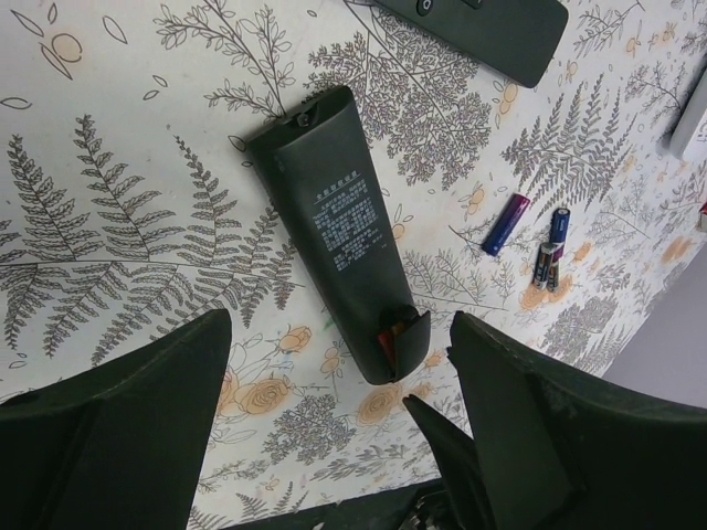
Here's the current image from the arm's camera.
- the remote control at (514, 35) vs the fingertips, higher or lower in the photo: higher
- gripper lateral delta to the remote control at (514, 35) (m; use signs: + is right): +0.077
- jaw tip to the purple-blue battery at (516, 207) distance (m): 0.178
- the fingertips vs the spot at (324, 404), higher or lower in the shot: higher
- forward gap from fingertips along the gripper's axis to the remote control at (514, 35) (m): 0.124
